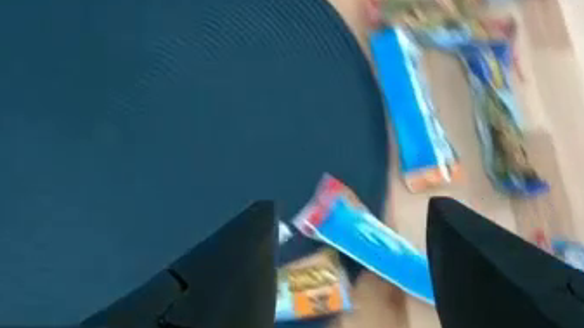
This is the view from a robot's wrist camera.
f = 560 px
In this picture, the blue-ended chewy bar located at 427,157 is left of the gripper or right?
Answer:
right
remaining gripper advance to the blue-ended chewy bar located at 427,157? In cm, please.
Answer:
Roughly 26.3 cm.
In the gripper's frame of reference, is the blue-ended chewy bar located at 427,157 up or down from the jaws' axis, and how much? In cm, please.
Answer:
9.6 cm down.
